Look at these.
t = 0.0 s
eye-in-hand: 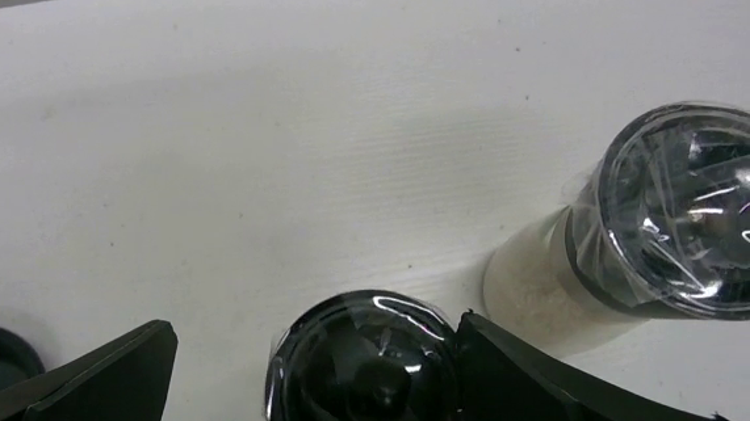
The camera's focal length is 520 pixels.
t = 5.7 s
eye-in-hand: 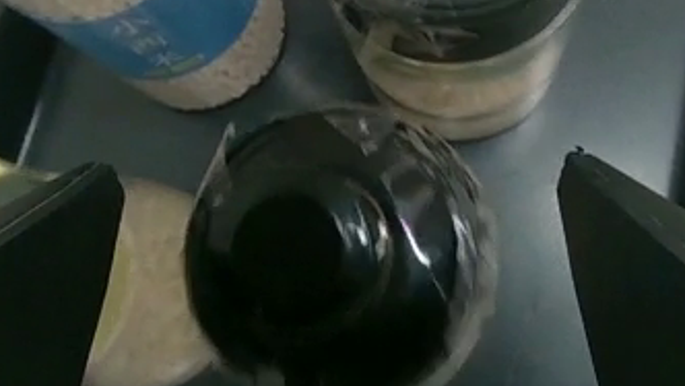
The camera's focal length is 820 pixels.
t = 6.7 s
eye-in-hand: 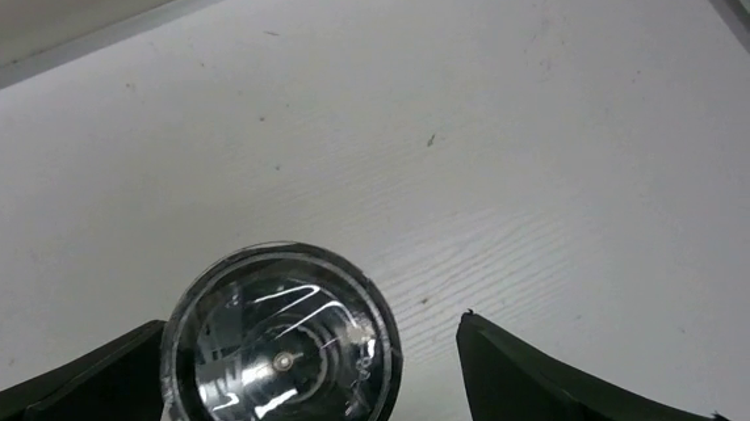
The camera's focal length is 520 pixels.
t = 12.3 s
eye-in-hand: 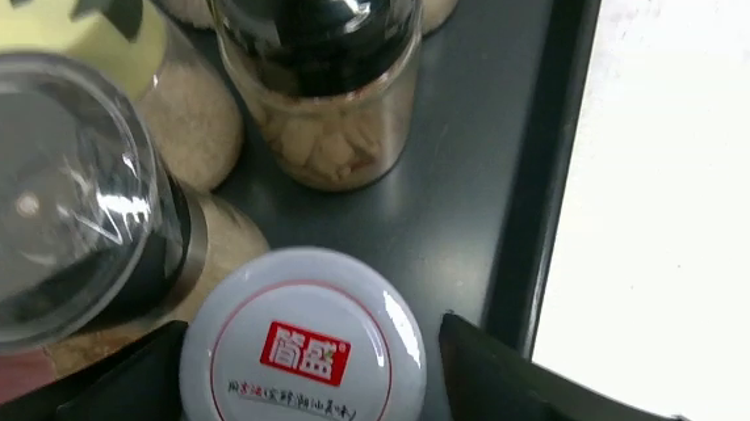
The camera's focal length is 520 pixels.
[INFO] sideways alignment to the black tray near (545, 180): Right: 0.096 m.
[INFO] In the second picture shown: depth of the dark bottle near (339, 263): 0.132 m.
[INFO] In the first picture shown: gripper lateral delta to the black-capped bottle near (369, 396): Right: 0.014 m.
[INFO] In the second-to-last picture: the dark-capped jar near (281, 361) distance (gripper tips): 0.021 m.
